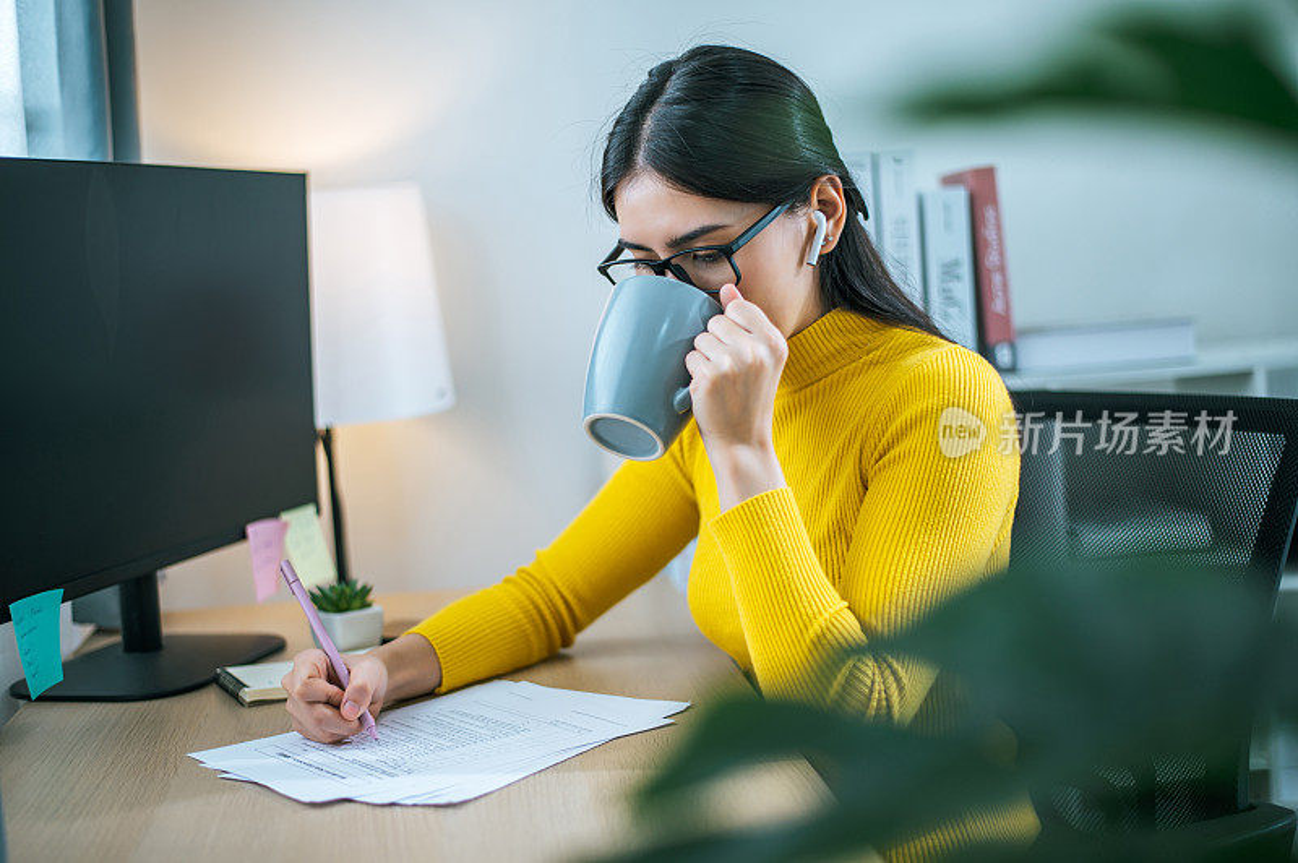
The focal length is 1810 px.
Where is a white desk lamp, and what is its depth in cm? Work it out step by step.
Position in the image: (372, 317)
Endpoints: (346, 579), (375, 187)
Size in pixels = √((375 − 346)² + (579 − 187)²) = 393 px
True size ≈ 37.1 cm
Depth = focal length × true size / size in pixels = 1810 × 37.1 / 393 = 170.9 cm
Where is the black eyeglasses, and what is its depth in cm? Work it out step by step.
Position in the image: (690, 261)
Endpoints: (604, 276), (787, 208)
Size in pixels = √((787 − 604)² + (276 − 208)²) = 195 px
True size ≈ 14.1 cm
Depth = focal length × true size / size in pixels = 1810 × 14.1 / 195 = 130.9 cm
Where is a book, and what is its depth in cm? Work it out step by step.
Position in the image: (988, 265)
Endpoints: (975, 167), (1003, 370)
Size in pixels = √((1003 − 975)² + (370 − 167)²) = 205 px
True size ≈ 20.9 cm
Depth = focal length × true size / size in pixels = 1810 × 20.9 / 205 = 184.5 cm
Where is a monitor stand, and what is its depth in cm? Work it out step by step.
Position in the image: (150, 657)
Endpoints: (10, 686), (279, 638)
Size in pixels = √((279 − 10)² + (686 − 638)²) = 273 px
True size ≈ 21.6 cm
Depth = focal length × true size / size in pixels = 1810 × 21.6 / 273 = 143.2 cm
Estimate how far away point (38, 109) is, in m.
1.52
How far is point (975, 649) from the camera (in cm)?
62.6
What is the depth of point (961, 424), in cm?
125.9
